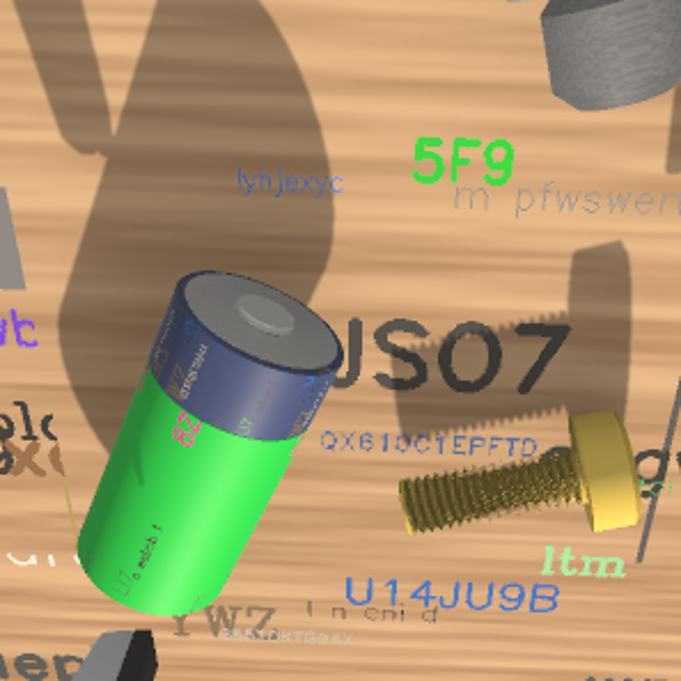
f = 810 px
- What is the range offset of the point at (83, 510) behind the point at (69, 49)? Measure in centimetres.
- about 3.3 cm
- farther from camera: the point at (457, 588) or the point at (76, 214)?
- the point at (457, 588)
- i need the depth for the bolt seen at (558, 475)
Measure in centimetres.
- about 12.7 cm
